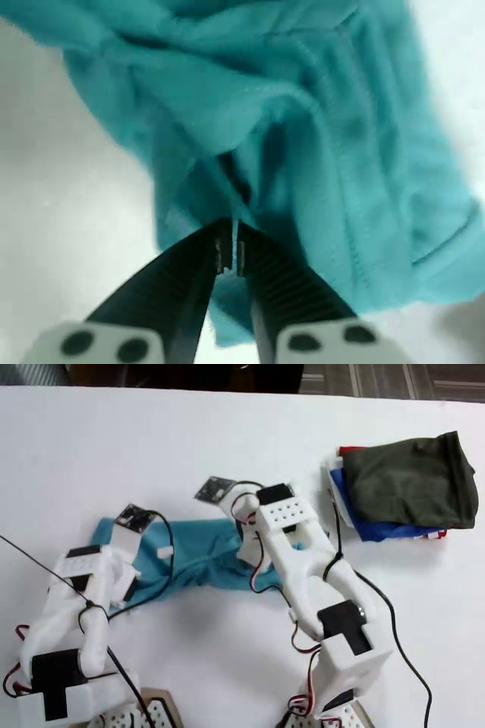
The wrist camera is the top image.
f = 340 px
1. Checking: how far is the teal shirt located at x=302, y=144 from my camera right now in centimeters?
13.0
2. How far is the teal shirt located at x=302, y=144 located from the point at x=384, y=257 in centimeters?
6.8
3. Tell me the distance between the camera and the point at x=384, y=257. Report lengths in centimeters.
15.5
4. what depth is the point at x=52, y=139 at
Report lengths in centimeters.
14.7
5. The point at x=191, y=264 from the point at x=251, y=10, distance in centimeters?
8.8
